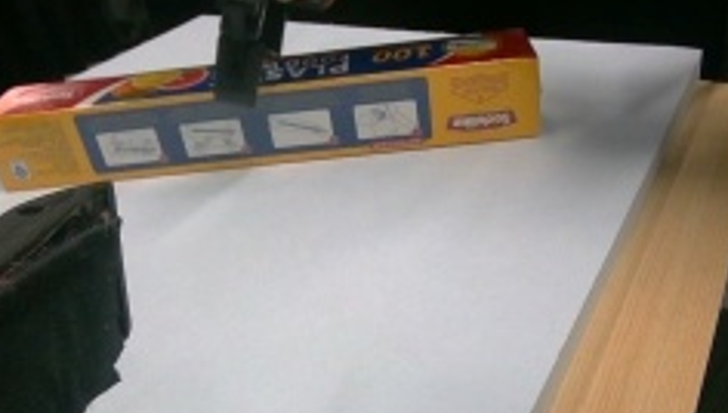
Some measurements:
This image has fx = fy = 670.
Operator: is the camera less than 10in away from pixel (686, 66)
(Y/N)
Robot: N
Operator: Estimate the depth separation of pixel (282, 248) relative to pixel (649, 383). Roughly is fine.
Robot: 3in
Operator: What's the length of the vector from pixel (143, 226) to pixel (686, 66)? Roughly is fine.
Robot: 15in
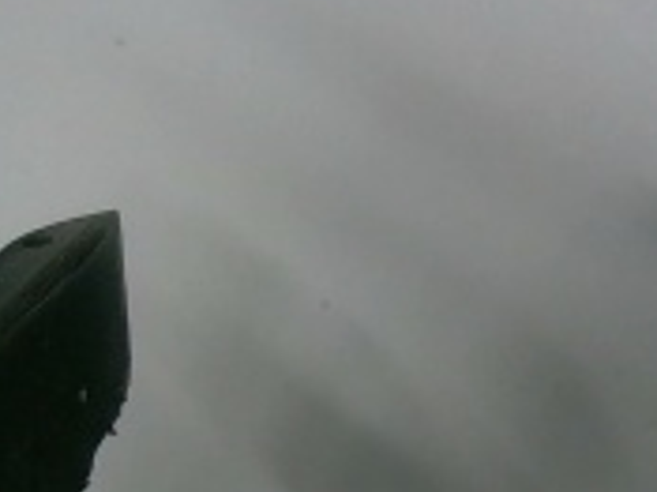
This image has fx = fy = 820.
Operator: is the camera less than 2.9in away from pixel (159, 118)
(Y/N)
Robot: N
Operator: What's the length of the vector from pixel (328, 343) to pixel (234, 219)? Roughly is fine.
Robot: 1in
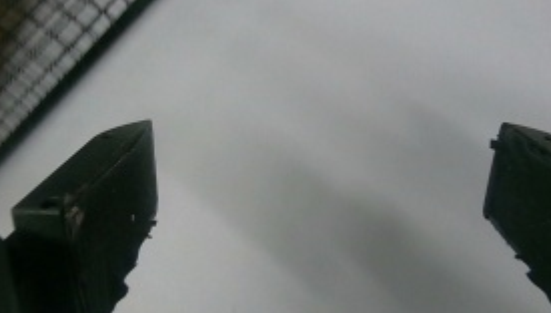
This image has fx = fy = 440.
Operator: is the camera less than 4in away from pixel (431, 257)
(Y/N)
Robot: N
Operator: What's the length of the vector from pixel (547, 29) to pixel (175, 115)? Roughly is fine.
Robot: 7in
